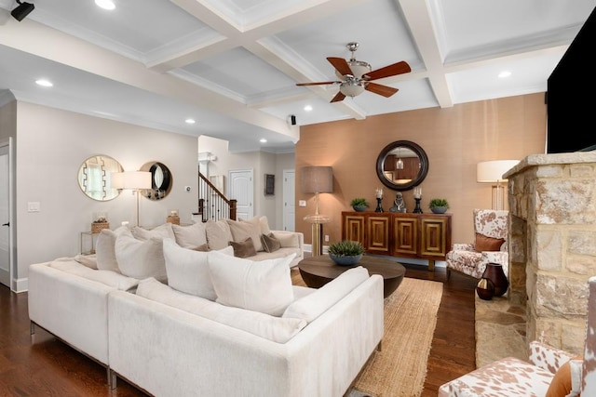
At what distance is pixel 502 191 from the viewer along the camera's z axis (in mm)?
4645

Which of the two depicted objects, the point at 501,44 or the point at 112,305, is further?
the point at 501,44

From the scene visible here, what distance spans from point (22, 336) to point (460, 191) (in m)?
5.69

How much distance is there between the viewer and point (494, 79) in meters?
4.12

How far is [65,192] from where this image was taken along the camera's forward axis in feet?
14.0

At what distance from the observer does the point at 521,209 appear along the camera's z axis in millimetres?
2219

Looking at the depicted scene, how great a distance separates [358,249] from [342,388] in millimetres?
1774

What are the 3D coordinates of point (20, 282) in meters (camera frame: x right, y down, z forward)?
(-3.52, 1.06, 3.85)

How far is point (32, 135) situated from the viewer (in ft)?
12.8

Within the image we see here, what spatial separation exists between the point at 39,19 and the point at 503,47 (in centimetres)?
455

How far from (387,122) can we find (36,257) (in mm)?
5730

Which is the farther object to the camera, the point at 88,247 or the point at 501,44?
the point at 88,247

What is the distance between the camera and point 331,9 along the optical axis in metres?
2.40

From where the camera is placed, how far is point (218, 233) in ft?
13.0

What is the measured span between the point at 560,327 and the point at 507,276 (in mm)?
1477

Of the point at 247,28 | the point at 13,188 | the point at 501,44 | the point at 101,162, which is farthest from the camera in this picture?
the point at 101,162

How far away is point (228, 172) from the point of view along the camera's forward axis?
29.0 feet

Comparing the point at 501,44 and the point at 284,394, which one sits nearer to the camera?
the point at 284,394

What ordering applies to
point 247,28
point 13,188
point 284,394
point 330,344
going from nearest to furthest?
point 284,394 → point 330,344 → point 247,28 → point 13,188

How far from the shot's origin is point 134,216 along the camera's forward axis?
16.8 feet

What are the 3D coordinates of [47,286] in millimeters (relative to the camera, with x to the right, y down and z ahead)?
(-1921, 677, 2322)

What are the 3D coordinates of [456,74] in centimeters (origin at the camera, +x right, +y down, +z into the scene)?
(210, -164, 402)

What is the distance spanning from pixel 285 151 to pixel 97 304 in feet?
22.7
